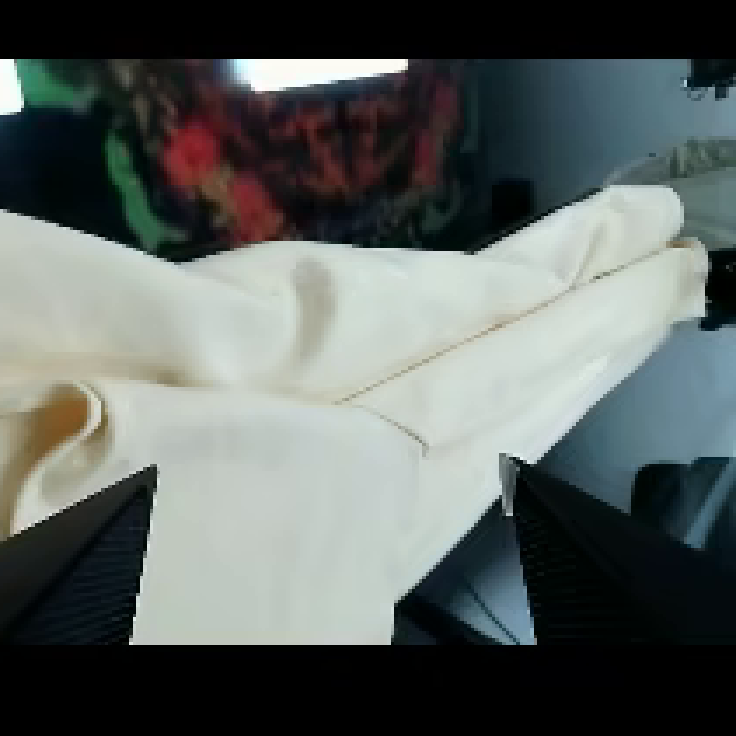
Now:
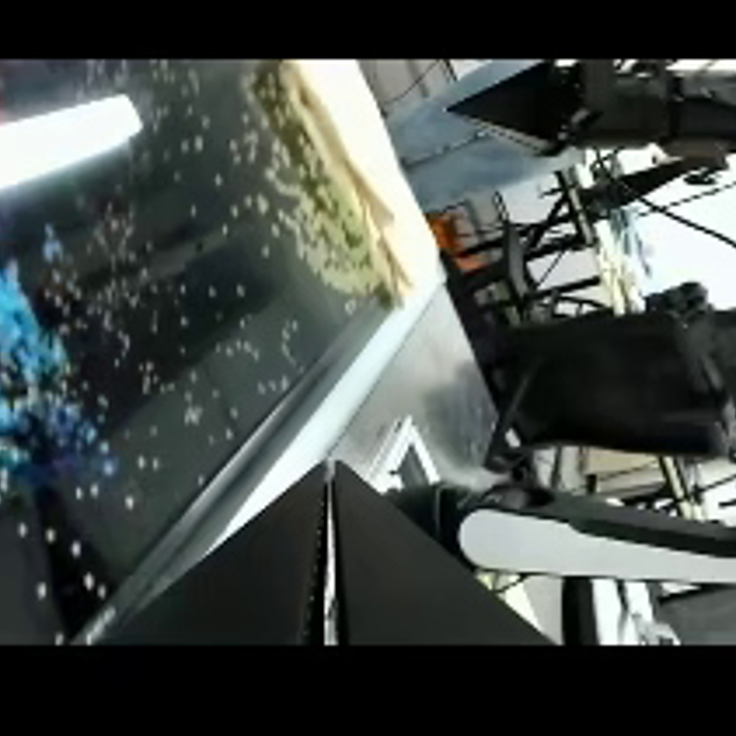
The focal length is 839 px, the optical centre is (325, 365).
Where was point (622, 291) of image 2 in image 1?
out of view
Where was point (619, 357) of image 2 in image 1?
out of view
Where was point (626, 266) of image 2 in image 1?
out of view
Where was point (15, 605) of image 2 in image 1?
out of view
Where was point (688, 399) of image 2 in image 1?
out of view
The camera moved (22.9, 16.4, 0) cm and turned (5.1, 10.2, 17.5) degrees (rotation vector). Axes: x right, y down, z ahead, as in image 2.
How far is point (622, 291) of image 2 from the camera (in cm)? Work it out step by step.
Match in image 1: out of view, so can't triangulate
Depth ≈ 273.8 cm
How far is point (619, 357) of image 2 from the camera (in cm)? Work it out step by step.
Match in image 1: out of view, so can't triangulate
Depth ≈ 180.2 cm
